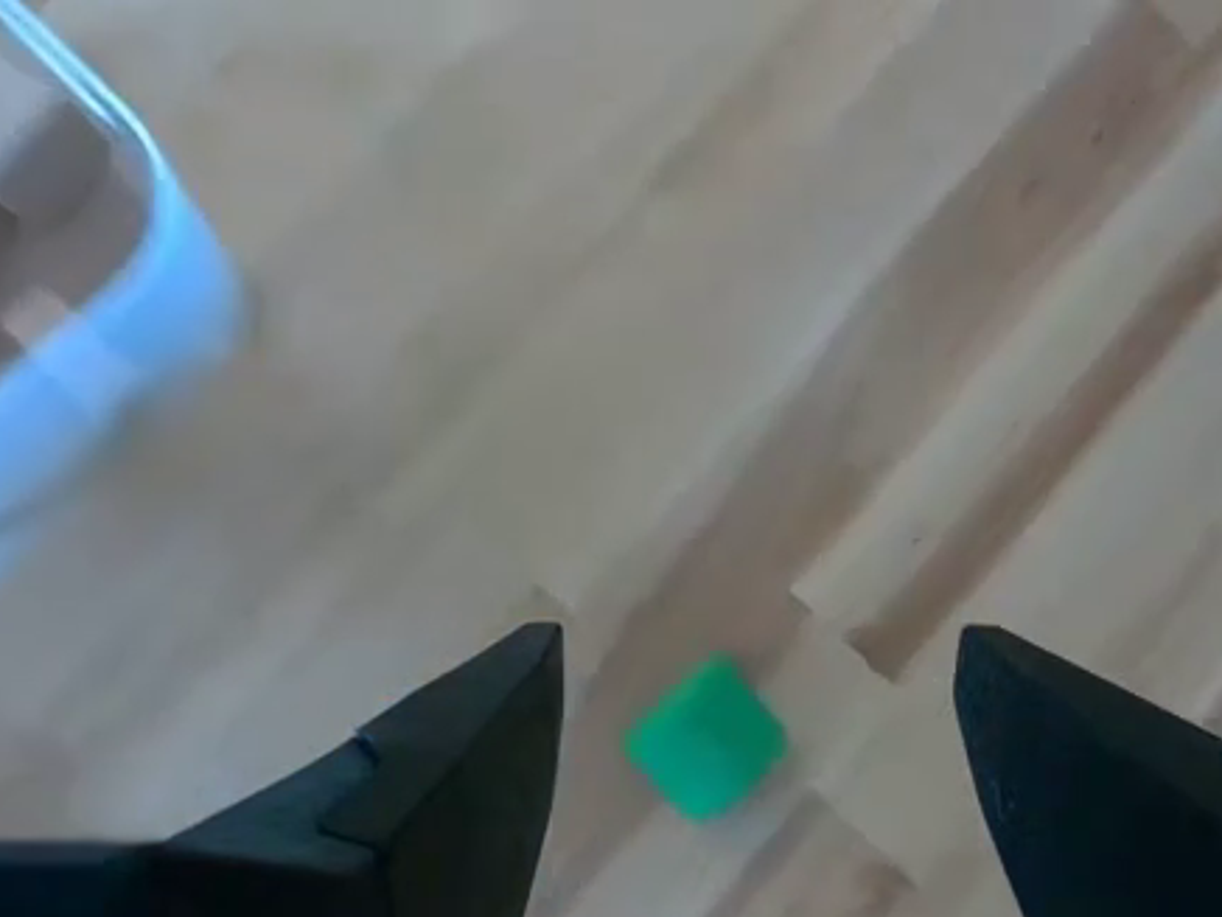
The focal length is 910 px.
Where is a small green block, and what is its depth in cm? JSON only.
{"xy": [707, 741], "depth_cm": 25.2}
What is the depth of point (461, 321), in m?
0.264
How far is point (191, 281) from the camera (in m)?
0.205
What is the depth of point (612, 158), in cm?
27.3
